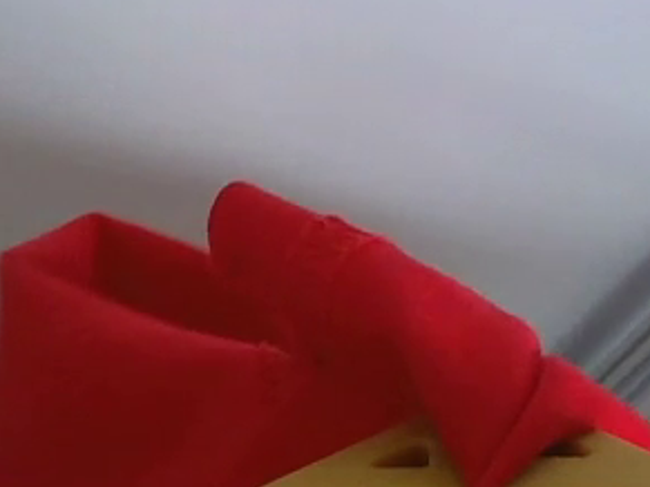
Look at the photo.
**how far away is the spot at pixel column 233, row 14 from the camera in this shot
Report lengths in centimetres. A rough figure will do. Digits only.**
54

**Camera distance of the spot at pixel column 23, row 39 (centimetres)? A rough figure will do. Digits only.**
52

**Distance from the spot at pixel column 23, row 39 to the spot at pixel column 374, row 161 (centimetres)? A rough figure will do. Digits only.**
27

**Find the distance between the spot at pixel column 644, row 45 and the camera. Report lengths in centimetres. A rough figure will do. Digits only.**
69

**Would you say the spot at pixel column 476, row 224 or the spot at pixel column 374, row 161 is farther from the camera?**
spot at pixel column 476, row 224

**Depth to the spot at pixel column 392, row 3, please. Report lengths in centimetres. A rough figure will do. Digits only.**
58

